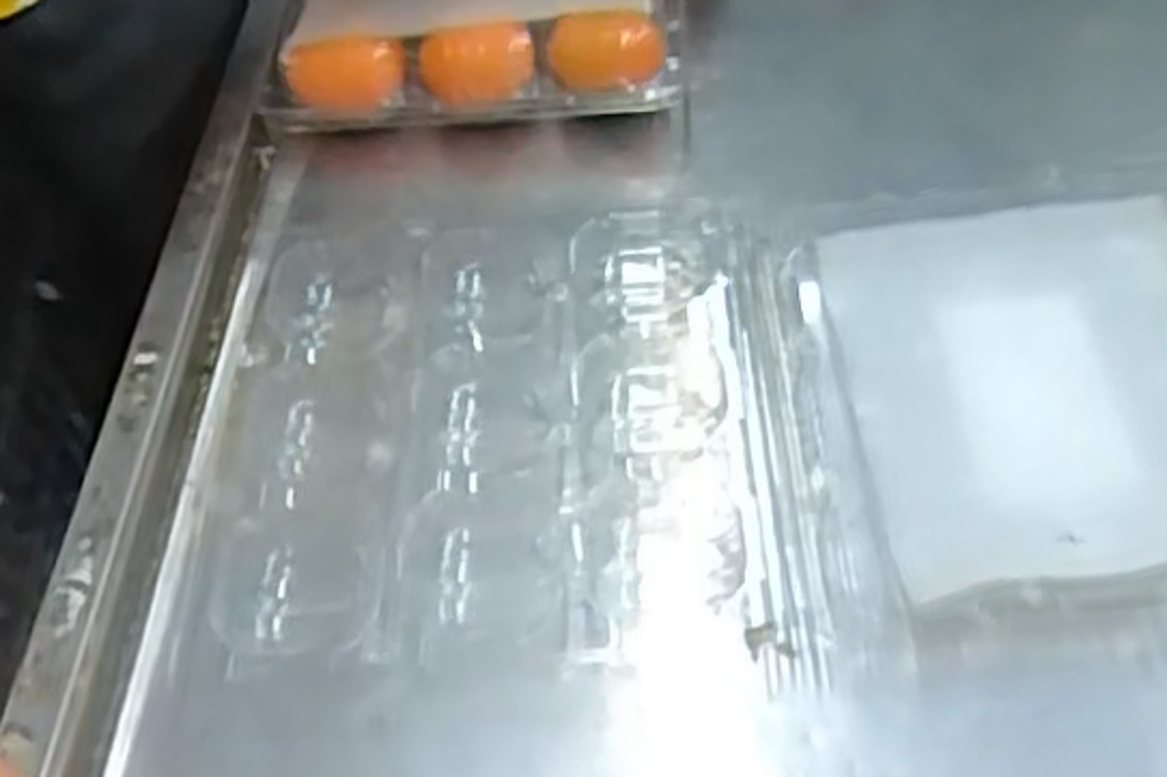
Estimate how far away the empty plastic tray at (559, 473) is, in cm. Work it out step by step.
Endpoints: (221, 441), (810, 445)
Physical span ≈ 23.3 cm
Span in pixels = √((810 − 221)² + (445 − 441)²) = 589 px
Focal length ≈ 1240 px
Depth = focal length × physical span ÷ span in pixels = 1240 × 23.3 ÷ 589 = 49.1 cm
